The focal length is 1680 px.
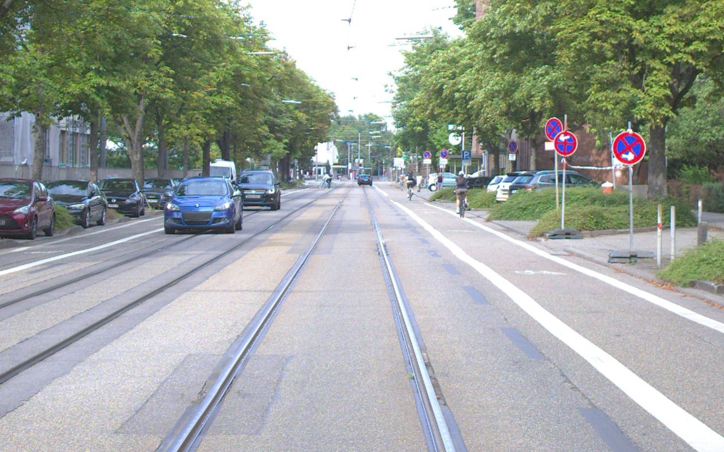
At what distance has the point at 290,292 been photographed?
2132 centimetres

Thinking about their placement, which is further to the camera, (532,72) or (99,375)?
(532,72)

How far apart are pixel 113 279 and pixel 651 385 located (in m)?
12.9

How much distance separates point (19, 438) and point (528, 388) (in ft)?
13.0

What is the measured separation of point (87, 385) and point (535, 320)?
23.4 ft

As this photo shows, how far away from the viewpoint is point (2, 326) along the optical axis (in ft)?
54.2

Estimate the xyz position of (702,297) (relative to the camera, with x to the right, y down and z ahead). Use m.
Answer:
(4.48, 0.93, 22.23)

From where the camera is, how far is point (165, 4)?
57.1 m

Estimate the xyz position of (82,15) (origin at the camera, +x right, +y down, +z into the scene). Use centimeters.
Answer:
(-692, -518, 4152)

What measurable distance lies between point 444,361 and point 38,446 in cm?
515

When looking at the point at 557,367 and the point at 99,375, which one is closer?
the point at 99,375

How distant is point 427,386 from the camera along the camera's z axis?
1215 cm

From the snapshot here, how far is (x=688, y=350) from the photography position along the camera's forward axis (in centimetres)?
1515

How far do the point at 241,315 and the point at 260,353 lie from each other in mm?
3299

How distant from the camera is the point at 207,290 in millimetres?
21624

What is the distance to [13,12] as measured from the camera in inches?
1465

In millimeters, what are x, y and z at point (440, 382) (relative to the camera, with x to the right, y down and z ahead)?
(567, 1118, 12151)

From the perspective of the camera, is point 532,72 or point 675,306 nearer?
point 675,306

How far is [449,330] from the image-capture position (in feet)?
54.1

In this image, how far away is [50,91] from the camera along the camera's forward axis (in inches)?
1808

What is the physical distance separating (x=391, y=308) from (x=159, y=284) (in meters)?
5.02

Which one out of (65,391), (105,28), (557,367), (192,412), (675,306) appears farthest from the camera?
(105,28)

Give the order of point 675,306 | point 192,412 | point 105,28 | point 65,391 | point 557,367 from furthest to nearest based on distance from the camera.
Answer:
1. point 105,28
2. point 675,306
3. point 557,367
4. point 65,391
5. point 192,412
